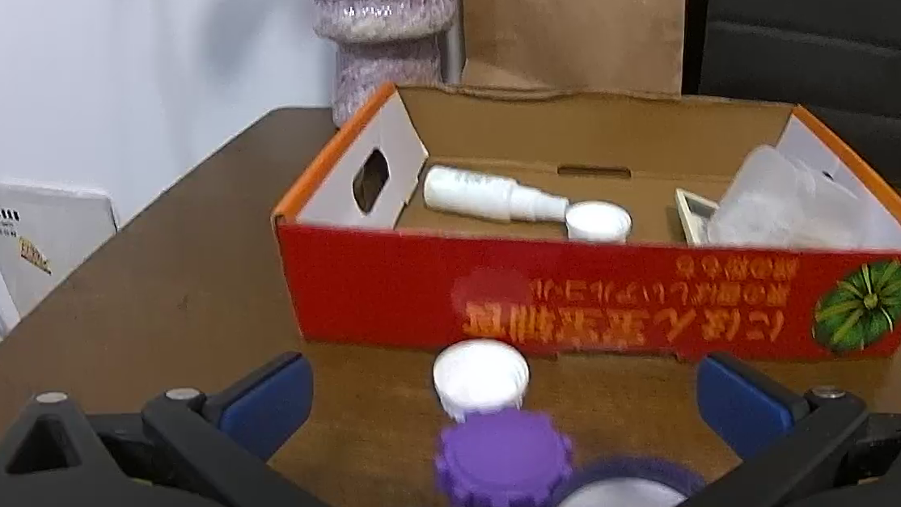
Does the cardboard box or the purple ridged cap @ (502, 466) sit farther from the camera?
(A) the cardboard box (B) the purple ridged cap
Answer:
(A)
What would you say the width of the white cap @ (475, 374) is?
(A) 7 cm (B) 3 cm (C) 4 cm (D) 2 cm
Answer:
(C)
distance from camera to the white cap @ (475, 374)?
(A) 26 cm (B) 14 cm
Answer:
(A)
